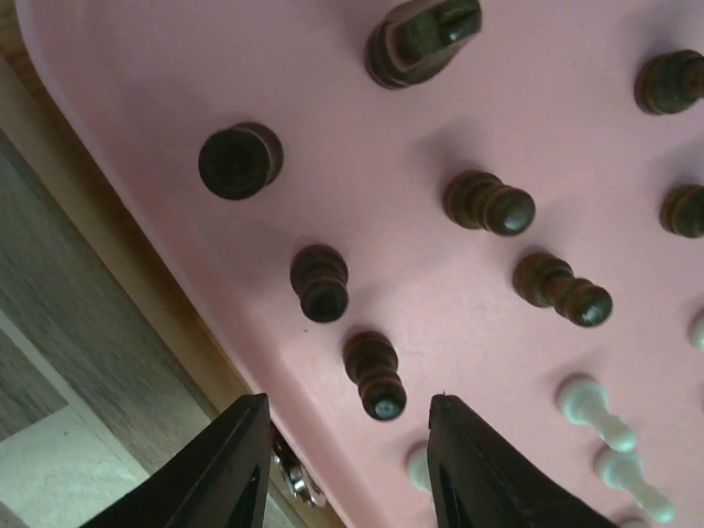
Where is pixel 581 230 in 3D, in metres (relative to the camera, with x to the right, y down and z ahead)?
(0.069, -0.011, 0.127)

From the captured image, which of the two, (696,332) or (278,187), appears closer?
(278,187)

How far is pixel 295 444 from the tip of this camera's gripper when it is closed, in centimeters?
3.5

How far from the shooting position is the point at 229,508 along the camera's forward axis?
0.068m

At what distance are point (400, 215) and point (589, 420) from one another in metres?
0.090

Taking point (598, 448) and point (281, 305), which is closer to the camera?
point (281, 305)

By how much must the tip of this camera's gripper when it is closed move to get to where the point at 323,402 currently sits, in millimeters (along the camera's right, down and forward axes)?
(-8, 7, 37)

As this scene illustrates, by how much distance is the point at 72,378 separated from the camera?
0.323 feet

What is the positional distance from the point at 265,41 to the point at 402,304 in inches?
3.07

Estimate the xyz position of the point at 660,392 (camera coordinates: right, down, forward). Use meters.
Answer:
(0.109, 0.044, 0.148)

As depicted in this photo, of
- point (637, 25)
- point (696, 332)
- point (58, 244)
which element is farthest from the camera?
point (696, 332)

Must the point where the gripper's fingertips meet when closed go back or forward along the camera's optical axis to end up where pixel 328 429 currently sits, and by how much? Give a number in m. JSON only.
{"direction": "forward", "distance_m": 0.039}

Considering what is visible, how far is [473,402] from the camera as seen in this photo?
0.459 ft

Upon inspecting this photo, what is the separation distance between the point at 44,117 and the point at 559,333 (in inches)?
6.11

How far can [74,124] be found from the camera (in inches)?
3.62

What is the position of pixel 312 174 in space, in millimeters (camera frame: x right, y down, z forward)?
(-9, -24, 113)

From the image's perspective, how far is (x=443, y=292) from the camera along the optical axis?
0.127m

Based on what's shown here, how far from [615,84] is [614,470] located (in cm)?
12.8

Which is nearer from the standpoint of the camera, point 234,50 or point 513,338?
point 234,50

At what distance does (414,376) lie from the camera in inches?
5.27

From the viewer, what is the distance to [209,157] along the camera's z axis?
3.15 inches

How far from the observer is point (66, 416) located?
10.1cm

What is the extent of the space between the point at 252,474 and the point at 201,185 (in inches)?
2.73

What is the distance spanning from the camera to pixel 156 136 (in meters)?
0.105

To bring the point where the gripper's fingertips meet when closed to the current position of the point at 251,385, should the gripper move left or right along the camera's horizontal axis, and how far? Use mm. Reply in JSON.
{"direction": "left", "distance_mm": 26}

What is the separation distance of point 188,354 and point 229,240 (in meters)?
0.031

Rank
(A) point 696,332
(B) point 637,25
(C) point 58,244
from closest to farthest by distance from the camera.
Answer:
(C) point 58,244
(B) point 637,25
(A) point 696,332
